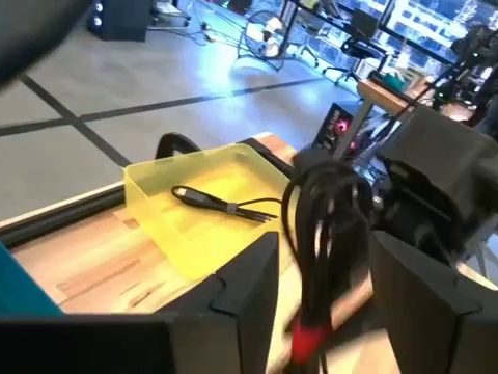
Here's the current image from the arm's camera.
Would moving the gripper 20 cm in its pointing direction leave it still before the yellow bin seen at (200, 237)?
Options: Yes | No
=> Yes
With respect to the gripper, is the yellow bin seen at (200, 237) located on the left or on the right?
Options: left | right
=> left
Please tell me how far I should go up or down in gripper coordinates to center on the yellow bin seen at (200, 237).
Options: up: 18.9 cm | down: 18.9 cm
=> down: 18.9 cm
